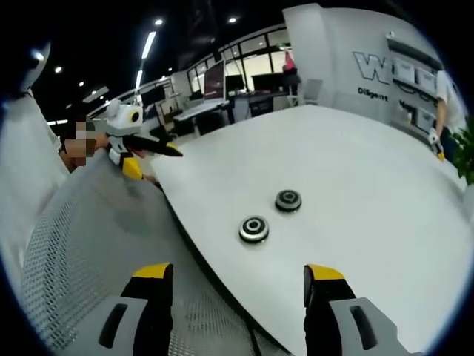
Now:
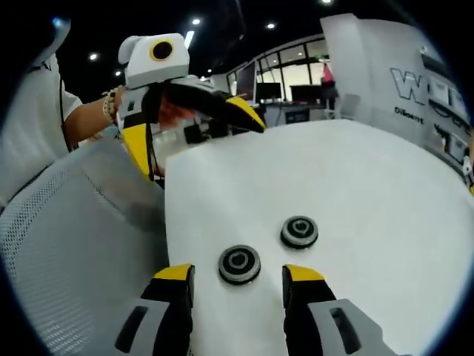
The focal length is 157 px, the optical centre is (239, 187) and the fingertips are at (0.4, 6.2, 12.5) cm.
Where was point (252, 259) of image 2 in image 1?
[263, 224]
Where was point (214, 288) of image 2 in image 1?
[238, 250]
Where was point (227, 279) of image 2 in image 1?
[246, 240]
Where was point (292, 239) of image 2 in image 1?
[284, 205]
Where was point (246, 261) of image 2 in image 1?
[259, 225]
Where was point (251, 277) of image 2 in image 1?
[264, 236]
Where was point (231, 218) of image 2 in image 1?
[234, 199]
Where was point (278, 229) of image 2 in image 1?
[273, 200]
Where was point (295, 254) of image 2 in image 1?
[288, 216]
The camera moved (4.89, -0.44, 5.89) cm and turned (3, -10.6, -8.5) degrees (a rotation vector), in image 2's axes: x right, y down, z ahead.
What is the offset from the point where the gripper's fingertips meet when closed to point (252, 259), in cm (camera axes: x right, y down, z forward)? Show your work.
In image 1: (263, 224)
Lens distortion: small
Without the rotation = (263, 224) rotated by (-3, 10.6, 8.5) degrees = (288, 240)
Shift in x = 288 − 252 = 36 px
Pixels from centre = 288 − 239 = 49 px
Depth = (focal length × move right − pixels from centre × move ahead) ÷ shift = (157 × 4.89 − 49 × 5.89) ÷ 36 = (767.73 − 288.61) ÷ 36 = 479.12 ÷ 36 = 13.3 cm
Right of the camera ≈ 1.3 cm
Down from the camera ≈ 6.7 cm
Offset = (right, down, depth) − fingertips = (1.3, 6.7, 13.3) − (0.4, 6.2, 12.5) = (0.9, 0.5, 0.8) cm
Would the fingertips close on that exact spot? maybe
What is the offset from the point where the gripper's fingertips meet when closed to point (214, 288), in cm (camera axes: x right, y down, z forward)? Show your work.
In image 1: (238, 250)
Lens distortion: too large to triangulate
Depth by eye ≈ 13.6 cm
Right of the camera ≈ -2.5 cm
Down from the camera ≈ 10.4 cm
Offset = (right, down, depth) − fingertips = (-2.5, 10.4, 13.6) − (0.4, 6.2, 12.5) = (-2.9, 4.2, 1.1) cm
Would the fingertips close on that exact spot? no
